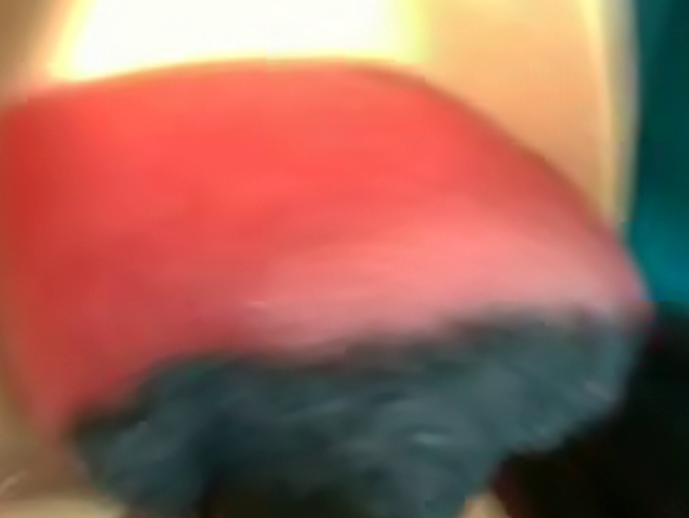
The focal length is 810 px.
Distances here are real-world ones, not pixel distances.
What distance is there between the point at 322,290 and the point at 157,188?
17 mm

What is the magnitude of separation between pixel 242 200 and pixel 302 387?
0.017m

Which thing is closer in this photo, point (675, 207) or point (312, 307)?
point (312, 307)

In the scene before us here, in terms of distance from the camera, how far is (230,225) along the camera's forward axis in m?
0.072

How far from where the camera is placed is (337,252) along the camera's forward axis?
72 millimetres

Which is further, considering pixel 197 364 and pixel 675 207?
pixel 675 207

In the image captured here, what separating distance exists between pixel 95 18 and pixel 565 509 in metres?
0.063

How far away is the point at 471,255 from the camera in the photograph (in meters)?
0.074

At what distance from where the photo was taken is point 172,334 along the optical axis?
0.069m

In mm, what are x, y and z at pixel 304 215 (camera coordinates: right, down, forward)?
(-4, -4, 73)

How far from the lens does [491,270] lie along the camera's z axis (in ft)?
0.241

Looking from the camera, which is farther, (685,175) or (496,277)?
(685,175)

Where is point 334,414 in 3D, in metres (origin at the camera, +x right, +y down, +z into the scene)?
(-0.001, 0.014, 0.073)

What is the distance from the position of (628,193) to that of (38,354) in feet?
0.298

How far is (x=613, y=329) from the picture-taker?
0.072 meters

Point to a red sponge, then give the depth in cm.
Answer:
(292, 297), 7.0 cm

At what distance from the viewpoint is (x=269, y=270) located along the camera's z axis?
0.070 meters

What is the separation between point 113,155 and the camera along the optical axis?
0.233 feet
